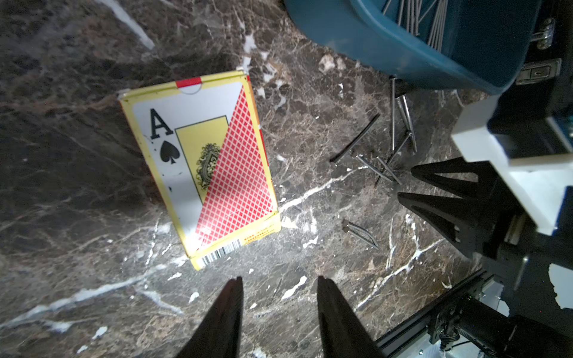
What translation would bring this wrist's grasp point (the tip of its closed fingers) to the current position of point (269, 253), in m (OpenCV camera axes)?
(-0.011, 0.014, 0.079)

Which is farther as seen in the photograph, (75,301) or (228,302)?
(75,301)

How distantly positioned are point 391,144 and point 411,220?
118 mm

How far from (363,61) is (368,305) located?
0.896 feet

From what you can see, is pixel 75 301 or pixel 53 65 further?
pixel 75 301

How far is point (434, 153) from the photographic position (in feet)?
0.886

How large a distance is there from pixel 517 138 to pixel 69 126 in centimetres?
24.0

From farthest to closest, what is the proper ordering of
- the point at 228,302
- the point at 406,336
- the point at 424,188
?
the point at 406,336, the point at 424,188, the point at 228,302

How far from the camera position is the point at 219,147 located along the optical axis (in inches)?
4.72

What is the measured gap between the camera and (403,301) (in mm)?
309

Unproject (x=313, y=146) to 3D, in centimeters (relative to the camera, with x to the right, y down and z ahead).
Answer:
(2.8, -2.2, 17.5)

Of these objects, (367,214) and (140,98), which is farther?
(367,214)

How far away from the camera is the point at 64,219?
107mm

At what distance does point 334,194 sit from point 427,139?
6.28 inches

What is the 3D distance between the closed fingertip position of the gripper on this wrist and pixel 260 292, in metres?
0.098

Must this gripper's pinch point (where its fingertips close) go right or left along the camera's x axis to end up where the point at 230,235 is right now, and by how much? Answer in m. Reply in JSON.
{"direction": "left", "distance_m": 0.033}

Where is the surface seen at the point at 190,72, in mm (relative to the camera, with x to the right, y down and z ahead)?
(-55, -57, 122)

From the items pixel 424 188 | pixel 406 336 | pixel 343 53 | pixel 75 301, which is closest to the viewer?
pixel 75 301

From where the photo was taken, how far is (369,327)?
0.912ft

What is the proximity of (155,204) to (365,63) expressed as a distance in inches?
7.63

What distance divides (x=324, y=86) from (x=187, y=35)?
0.104 meters

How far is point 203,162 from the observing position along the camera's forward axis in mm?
117

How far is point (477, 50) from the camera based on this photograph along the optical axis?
21.0cm

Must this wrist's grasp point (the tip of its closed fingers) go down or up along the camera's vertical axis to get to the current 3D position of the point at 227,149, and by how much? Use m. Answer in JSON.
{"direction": "up", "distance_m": 0.064}

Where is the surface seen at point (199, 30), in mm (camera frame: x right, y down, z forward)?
(-49, -80, 119)

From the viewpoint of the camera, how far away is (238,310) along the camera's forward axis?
8.2 centimetres

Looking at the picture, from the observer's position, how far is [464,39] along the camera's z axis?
0.219 m
